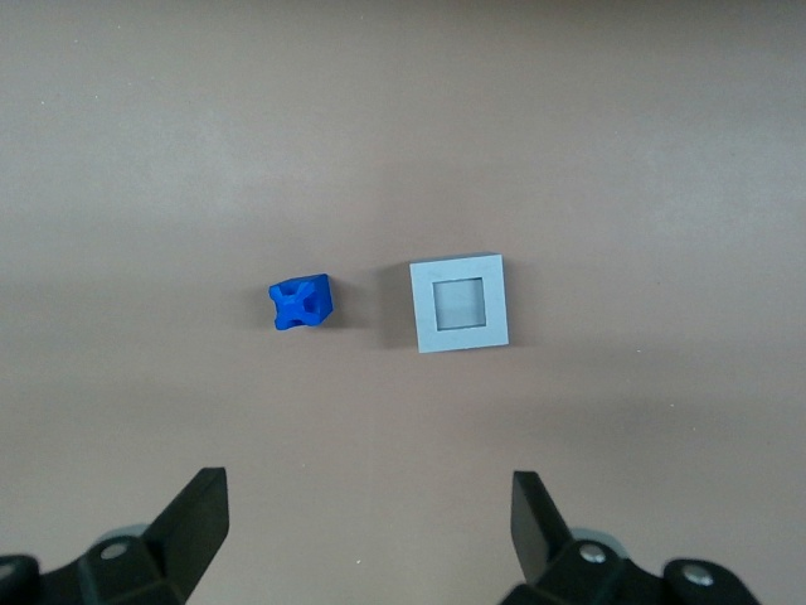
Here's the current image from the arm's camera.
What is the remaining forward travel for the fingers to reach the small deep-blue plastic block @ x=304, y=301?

33.7 cm from the fingertips.

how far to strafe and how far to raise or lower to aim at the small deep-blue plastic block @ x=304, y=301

Move 9.7 cm to the left and 1.2 cm up.

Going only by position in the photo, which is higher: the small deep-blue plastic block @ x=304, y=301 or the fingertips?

In the photo, the small deep-blue plastic block @ x=304, y=301 appears higher than the fingertips.

